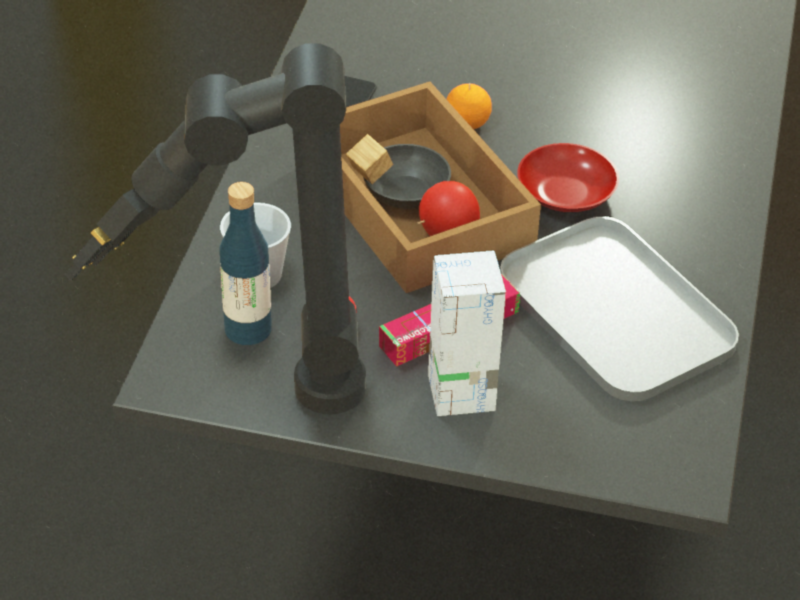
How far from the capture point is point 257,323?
7.360ft

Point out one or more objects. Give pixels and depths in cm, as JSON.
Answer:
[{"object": "block", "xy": [369, 159], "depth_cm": 240.6}, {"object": "bowl", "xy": [409, 175], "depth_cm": 250.1}]

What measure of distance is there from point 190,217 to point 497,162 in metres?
1.30

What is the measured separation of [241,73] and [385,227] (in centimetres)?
169.8

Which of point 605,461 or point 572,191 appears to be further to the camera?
point 572,191

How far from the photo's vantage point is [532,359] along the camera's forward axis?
2257 millimetres

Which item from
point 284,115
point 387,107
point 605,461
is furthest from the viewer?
point 387,107

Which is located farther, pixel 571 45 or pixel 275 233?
pixel 571 45

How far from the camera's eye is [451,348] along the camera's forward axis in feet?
6.90

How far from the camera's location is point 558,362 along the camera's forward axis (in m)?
2.25

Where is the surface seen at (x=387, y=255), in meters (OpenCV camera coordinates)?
(-0.016, -0.059, 2.355)

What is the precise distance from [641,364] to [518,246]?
9.97 inches

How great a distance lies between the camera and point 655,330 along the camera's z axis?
229.5cm

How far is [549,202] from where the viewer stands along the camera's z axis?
2471mm

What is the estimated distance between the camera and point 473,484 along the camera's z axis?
2132mm

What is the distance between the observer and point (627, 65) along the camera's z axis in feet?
8.89

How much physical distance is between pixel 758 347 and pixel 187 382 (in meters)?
1.48

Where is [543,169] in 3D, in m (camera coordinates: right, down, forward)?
(0.201, -0.183, 2.514)
